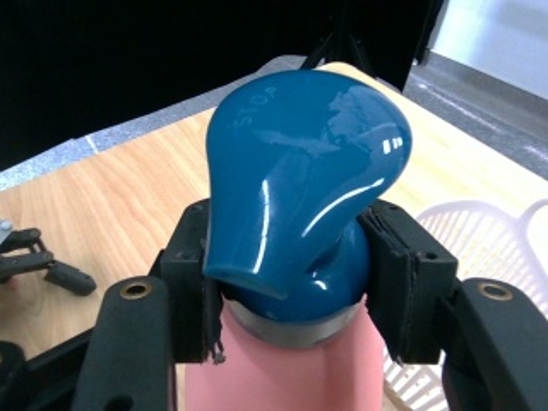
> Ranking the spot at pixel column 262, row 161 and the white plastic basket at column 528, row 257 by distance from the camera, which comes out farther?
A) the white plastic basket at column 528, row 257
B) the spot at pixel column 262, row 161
A) the white plastic basket at column 528, row 257
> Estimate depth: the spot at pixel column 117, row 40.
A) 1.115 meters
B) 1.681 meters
A) 1.115 meters
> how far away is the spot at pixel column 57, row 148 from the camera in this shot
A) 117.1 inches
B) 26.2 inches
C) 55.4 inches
C) 55.4 inches
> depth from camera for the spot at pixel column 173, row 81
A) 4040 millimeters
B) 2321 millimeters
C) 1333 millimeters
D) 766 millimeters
C) 1333 millimeters
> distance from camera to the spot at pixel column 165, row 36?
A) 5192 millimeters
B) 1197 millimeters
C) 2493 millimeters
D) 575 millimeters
B) 1197 millimeters
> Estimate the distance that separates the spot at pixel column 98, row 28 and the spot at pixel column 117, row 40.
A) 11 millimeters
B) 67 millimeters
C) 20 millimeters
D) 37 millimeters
B) 67 millimeters
